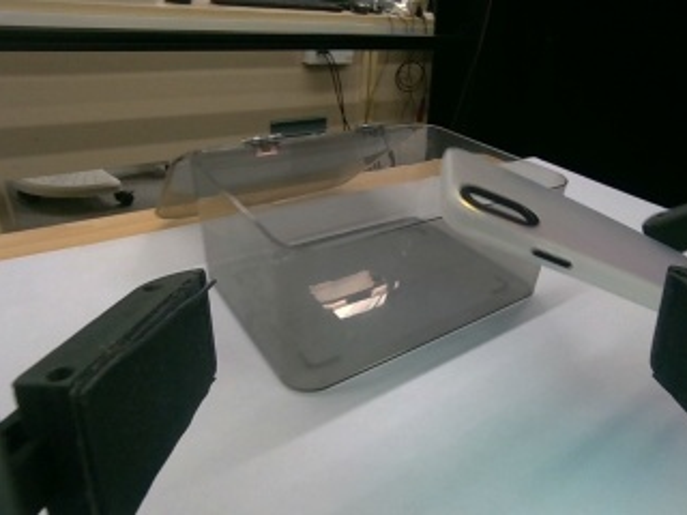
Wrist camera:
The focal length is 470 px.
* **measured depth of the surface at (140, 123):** 53.6 inches
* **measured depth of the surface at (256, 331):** 11.6 inches
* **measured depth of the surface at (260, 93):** 58.4 inches
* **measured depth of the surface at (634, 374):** 11.5 inches
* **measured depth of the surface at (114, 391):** 2.5 inches
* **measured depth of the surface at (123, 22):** 45.3 inches
